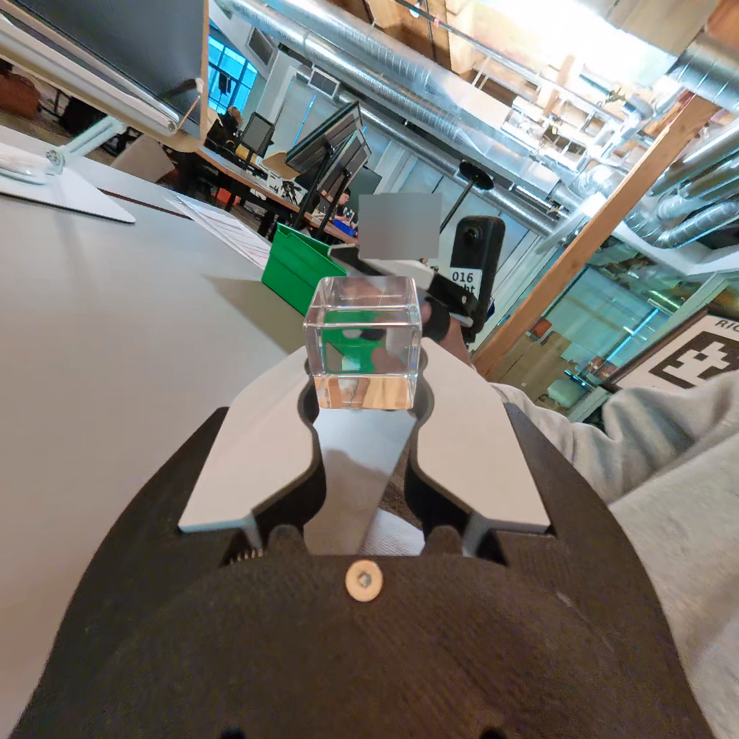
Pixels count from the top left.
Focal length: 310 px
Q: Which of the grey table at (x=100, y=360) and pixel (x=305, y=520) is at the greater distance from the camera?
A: the grey table at (x=100, y=360)
